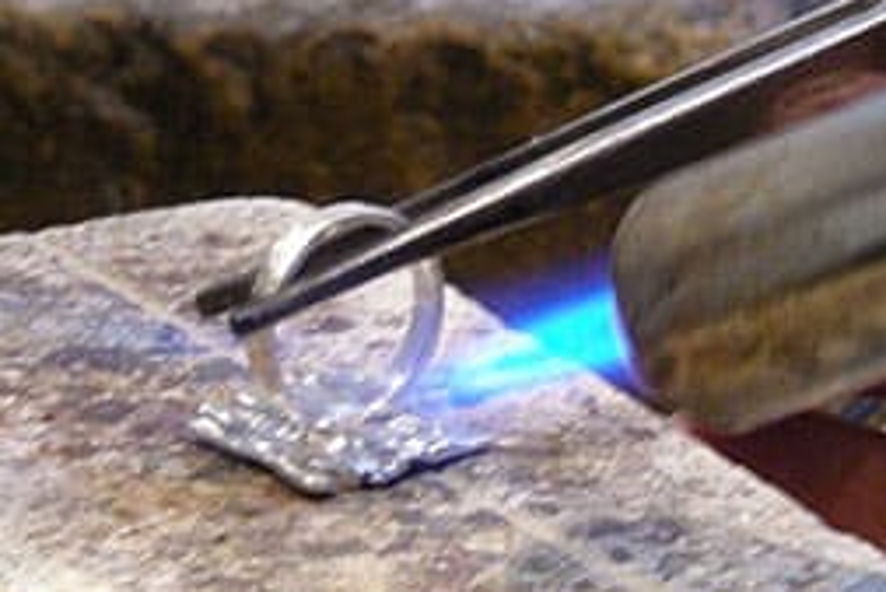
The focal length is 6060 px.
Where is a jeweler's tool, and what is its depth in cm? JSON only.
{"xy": [870, 36], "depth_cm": 56.5}
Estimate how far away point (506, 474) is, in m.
0.594
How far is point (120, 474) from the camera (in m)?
0.590
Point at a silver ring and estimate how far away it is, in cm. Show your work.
Pixel: (407, 348)
Edge pixels: (327, 422), (365, 204)
Span in the image = sqrt((365 - 327)^2 + (422 - 204)^2) = 221 px
True span ≈ 2.2 cm
Depth = focal length * true span / span in the image = 6060 * 2.2 / 221 = 60.3 cm
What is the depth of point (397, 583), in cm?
56.5
